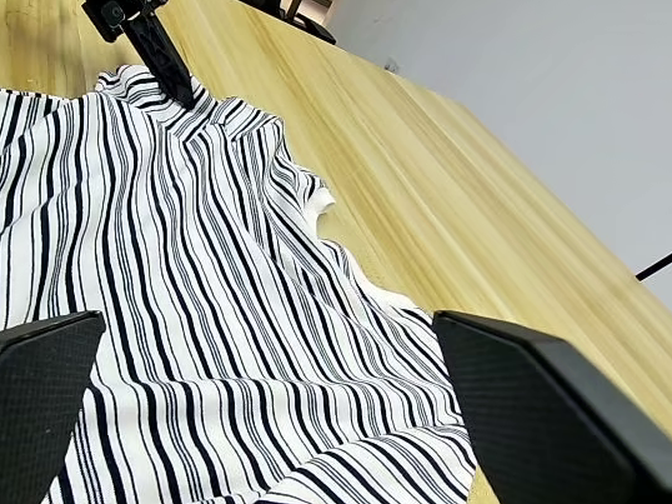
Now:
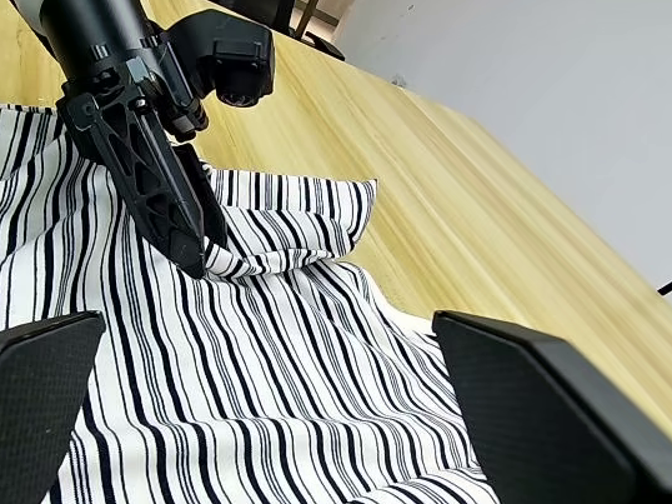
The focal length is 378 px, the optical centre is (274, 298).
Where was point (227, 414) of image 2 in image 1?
[213, 375]
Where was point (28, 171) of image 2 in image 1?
[19, 148]
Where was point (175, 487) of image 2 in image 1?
[165, 437]
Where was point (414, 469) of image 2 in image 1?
[383, 426]
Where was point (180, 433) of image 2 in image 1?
[169, 390]
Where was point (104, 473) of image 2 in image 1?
[100, 423]
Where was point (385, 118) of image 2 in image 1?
[373, 102]
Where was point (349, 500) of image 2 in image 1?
[323, 451]
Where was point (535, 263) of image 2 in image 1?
[513, 246]
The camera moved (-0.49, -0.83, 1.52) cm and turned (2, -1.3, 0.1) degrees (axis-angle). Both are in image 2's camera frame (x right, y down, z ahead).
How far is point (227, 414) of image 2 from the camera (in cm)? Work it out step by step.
Same point in image 1: (213, 375)
Lens distortion: small
Without the rotation = (213, 375) rotated by (-2, 1.3, -0.1) degrees = (221, 389)
Parallax in y = 389 − 414 = -25 px
Pixels from centre = 389 − 298 = 91 px
Depth = (focal length × move down − pixels from centre × move ahead) ÷ parallax = (378 × (-0.83) − 91 × 1.52) ÷ (-25) = (-313.74 − 138.32) ÷ (-25) = -452.06 ÷ (-25) = 18.1 cm
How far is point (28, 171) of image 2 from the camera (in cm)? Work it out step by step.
Same point in image 1: (19, 148)
Lens distortion: small
Without the rotation = (19, 148) rotated by (-2, 1.3, -0.1) degrees = (34, 166)
Parallax in x = 34 − 28 = 6 px, too small to triangulate
Depth ≈ 22.5 cm
